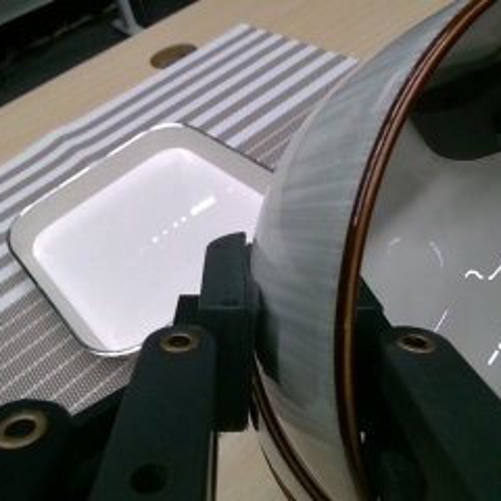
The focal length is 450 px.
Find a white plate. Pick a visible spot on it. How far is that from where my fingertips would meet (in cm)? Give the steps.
Where the fingertips would meet: pixel (270, 280), depth ≈ 11.4 cm
White plate: pixel (109, 239), depth ≈ 29.8 cm
Ahead = object depth - fingertip depth = 29.8 - 11.4 = 18.4 cm
Right of the fingertips ≈ -9.0 cm
Down from the fingertips ≈ -1.5 cm
Straight-line distance = √(ahead² + right² + down²) = √(18.4² + (-9.0)² + (-1.5)²) = 20.5 cm
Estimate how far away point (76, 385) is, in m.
0.236
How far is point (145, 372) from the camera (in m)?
0.066
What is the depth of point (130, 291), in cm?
26.7
